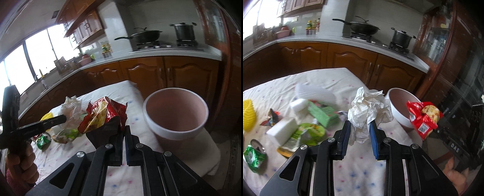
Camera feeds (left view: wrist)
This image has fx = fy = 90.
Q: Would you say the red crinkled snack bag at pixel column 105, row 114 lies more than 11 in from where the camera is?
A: No.
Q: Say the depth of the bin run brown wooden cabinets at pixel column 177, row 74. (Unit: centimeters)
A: 61.0 cm.
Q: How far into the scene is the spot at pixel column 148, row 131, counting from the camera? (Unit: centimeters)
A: 22.9 cm.
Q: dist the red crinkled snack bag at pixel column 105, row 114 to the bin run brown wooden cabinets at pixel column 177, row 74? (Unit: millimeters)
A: 716 mm.
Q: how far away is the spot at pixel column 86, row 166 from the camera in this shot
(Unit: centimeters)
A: 6.1 cm.
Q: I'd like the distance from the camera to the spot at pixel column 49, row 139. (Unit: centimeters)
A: 30.0 cm.
